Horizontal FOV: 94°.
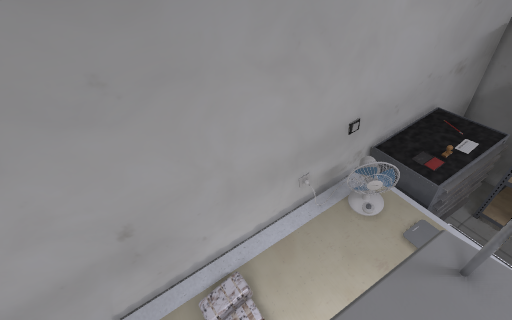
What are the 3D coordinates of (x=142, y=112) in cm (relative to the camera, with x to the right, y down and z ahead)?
(-38.3, -16.0, 81.4)

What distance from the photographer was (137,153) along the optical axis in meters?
0.884

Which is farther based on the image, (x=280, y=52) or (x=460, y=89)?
(x=460, y=89)

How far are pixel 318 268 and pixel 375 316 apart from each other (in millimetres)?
1155

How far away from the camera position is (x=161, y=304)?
1.333 metres

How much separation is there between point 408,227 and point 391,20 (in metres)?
1.091

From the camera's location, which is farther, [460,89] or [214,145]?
[460,89]

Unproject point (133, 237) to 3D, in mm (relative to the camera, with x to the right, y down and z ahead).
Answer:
(-555, 351, 1092)

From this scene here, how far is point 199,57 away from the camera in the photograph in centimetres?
80.8

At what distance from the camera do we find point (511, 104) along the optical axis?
1925 millimetres

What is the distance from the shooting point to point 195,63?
2.664 feet

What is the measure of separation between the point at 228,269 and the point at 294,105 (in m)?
0.991

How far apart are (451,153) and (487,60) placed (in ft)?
3.291

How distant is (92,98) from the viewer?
2.364ft

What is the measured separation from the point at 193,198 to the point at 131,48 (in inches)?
26.61

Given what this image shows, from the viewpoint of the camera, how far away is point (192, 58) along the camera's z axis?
79.9 centimetres

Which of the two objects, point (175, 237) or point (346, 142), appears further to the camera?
point (346, 142)

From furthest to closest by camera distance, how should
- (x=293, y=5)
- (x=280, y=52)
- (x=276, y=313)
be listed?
(x=276, y=313) → (x=280, y=52) → (x=293, y=5)

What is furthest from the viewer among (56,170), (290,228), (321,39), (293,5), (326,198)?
(326,198)

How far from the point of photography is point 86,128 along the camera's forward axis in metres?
0.756

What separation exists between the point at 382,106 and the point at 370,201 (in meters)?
0.598

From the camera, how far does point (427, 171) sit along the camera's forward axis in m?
1.474

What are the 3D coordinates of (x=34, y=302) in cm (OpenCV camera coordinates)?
(-93.6, 60.2, 101.8)
